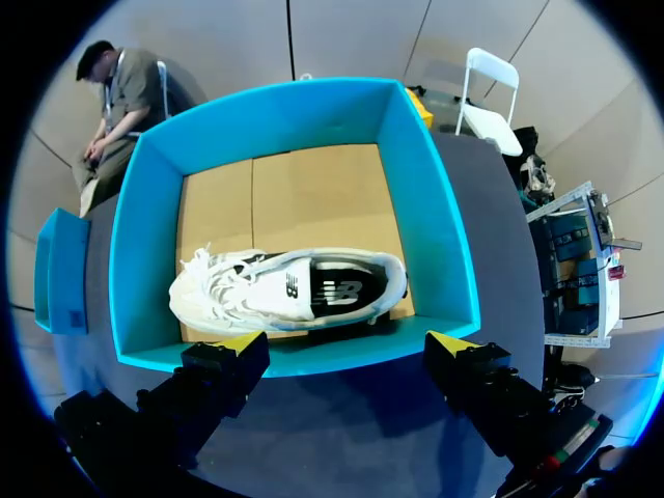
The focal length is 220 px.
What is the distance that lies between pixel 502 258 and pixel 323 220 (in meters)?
0.322

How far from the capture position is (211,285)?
0.622ft

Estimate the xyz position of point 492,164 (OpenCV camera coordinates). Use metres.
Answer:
(0.319, -0.199, 0.371)

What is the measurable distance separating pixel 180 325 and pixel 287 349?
0.669ft

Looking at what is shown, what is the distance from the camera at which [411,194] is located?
252 mm

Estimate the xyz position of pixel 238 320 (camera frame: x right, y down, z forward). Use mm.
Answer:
(-102, 61, 181)

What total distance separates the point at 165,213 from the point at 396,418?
474mm

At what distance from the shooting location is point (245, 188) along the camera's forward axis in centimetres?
30.4

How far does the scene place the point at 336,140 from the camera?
31.8 cm

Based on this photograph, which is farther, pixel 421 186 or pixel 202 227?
pixel 202 227

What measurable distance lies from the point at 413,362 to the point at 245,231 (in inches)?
12.08

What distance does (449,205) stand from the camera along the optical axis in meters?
0.177

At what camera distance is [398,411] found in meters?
0.258

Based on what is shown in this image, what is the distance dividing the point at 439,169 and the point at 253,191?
0.261m

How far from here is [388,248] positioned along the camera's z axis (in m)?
0.304

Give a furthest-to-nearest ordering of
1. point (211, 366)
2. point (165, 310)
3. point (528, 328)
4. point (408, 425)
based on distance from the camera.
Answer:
point (528, 328), point (408, 425), point (165, 310), point (211, 366)

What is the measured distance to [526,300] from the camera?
312mm

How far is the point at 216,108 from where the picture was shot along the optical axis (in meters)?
0.193

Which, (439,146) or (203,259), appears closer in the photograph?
(203,259)

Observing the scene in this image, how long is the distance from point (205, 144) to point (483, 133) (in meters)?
1.196

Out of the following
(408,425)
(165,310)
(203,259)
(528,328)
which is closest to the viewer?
(203,259)

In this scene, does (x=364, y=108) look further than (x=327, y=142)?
No

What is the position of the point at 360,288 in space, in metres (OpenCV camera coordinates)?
(0.016, 0.038, 0.245)
